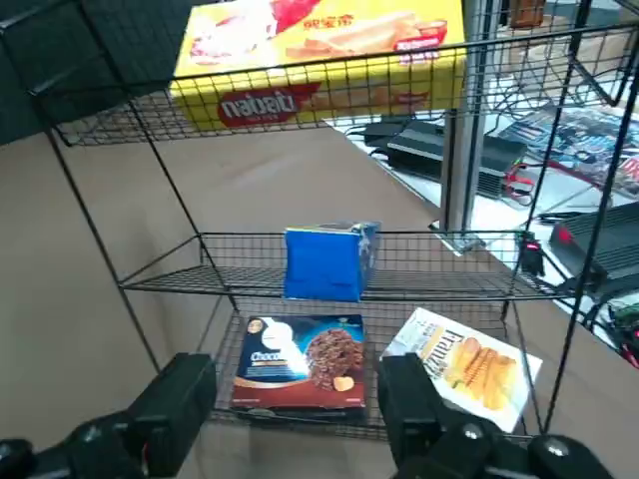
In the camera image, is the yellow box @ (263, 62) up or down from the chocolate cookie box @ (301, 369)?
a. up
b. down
a
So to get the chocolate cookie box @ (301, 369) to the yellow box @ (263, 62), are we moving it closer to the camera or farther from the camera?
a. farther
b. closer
b
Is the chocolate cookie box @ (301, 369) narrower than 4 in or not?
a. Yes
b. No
b
